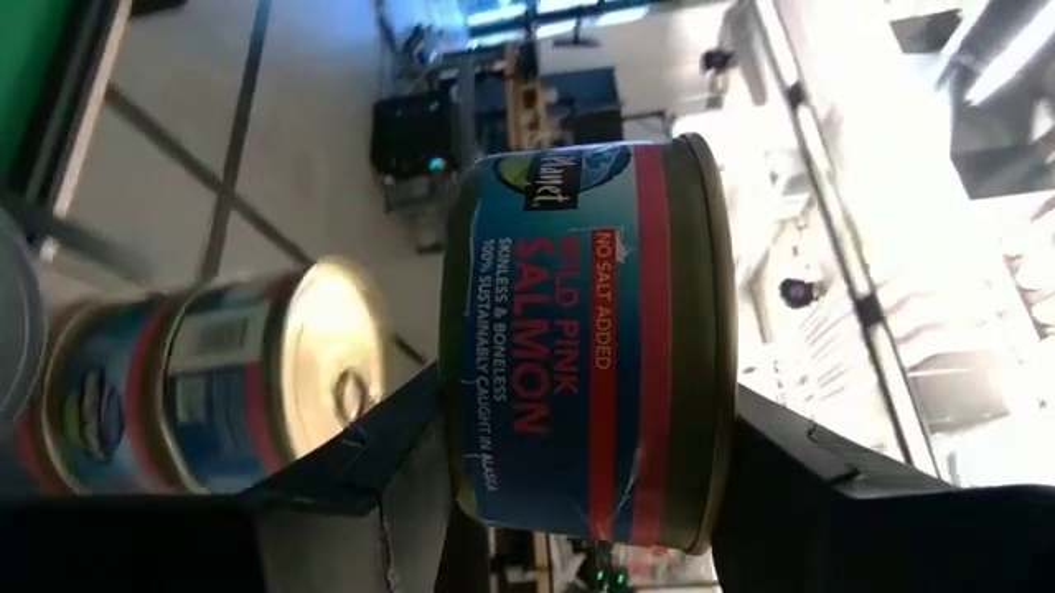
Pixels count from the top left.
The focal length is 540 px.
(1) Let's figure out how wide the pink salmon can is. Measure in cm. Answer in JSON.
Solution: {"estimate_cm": 4.4}
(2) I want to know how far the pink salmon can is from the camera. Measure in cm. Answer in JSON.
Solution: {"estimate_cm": 8.0}
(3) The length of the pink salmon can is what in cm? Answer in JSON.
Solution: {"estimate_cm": 6.8}
